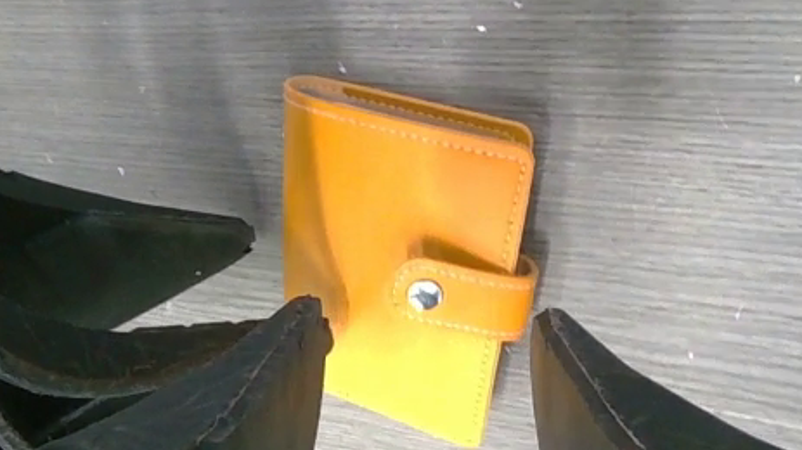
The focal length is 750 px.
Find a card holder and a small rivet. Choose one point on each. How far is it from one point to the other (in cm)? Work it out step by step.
Card holder: pixel (407, 170), depth ≈ 20.7 cm
Small rivet: pixel (423, 293), depth ≈ 21.0 cm
Gap across the image ≈ 3.4 cm
Depth gap = 21.0 - 20.7 = 0.3 cm
Total distance = √(gap across the image² + depth gap²) = √(3.4² + 0.3²) = 3.4 cm
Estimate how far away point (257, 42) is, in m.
0.227
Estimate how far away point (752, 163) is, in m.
0.190
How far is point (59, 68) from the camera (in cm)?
26.1
